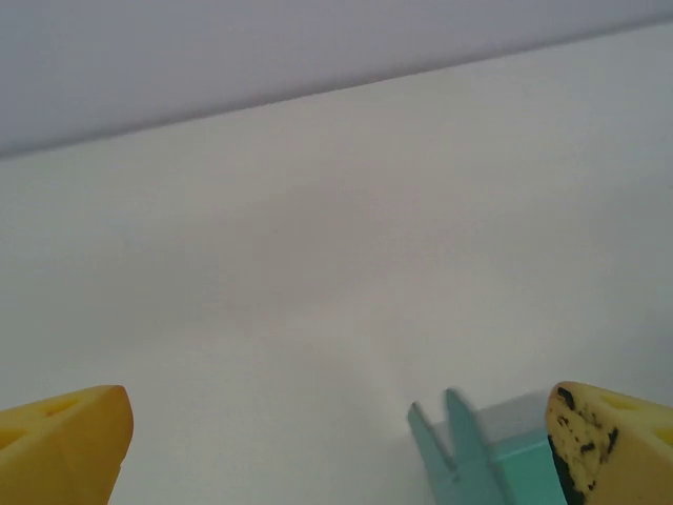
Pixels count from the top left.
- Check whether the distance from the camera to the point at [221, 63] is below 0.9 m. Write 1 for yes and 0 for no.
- 1
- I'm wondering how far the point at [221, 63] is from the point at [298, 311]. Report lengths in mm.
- 270 mm
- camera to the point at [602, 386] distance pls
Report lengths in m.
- 0.316 m
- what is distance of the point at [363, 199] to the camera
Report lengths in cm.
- 41.1 cm
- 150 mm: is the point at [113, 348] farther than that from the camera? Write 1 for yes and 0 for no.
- 1
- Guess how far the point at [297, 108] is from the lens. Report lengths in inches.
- 18.7 in
